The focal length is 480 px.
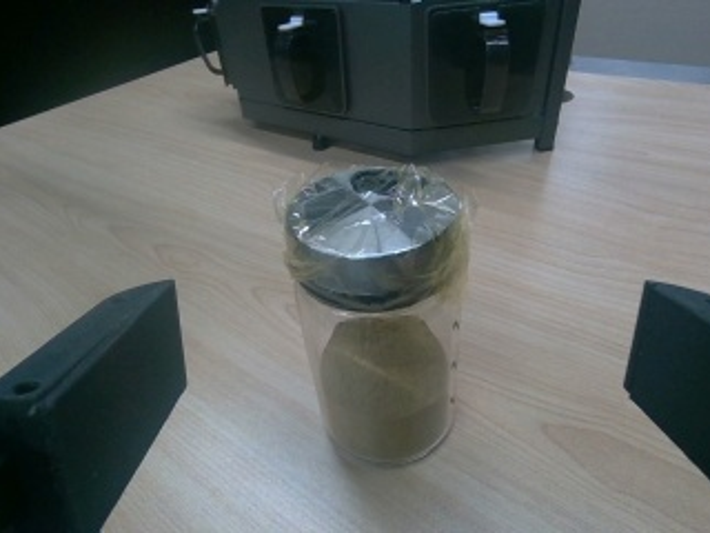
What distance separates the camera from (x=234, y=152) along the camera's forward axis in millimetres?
483

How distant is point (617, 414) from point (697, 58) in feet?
5.909

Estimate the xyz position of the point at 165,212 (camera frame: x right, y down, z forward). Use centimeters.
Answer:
(-15.4, -4.4, 39.5)

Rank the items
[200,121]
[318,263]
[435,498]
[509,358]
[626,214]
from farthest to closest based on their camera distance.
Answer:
[200,121] → [626,214] → [509,358] → [435,498] → [318,263]

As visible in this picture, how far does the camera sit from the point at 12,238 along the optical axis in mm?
386

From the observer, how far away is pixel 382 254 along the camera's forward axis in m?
0.134

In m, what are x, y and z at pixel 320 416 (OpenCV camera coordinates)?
(-0.015, 0.068, 0.218)

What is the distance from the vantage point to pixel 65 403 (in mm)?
61

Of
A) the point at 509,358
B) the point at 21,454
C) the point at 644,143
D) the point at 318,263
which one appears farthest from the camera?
the point at 644,143

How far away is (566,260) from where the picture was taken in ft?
0.943

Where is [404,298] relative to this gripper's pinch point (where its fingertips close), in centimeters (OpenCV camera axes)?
(0.5, 0.3, 3.1)

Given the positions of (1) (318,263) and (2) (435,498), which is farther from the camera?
(2) (435,498)

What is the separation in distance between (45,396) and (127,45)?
988mm

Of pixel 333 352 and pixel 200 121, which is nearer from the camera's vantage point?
pixel 333 352

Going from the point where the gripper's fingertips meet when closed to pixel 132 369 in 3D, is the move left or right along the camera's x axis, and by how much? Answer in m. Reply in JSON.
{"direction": "left", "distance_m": 0.046}

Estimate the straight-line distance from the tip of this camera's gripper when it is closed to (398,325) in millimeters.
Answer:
40

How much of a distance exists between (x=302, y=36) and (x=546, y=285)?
281mm

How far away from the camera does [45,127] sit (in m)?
0.623

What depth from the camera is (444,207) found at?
0.483 feet

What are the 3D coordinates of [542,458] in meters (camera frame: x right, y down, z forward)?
(0.074, 0.076, 0.190)

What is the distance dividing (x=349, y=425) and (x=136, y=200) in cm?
31.9

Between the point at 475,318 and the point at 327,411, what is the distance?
0.105 meters

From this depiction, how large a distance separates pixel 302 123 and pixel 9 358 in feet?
1.034

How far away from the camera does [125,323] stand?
0.076 m

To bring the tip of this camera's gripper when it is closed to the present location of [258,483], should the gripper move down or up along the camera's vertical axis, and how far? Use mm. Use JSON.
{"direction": "down", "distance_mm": 81}

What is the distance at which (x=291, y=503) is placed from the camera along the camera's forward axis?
0.612ft
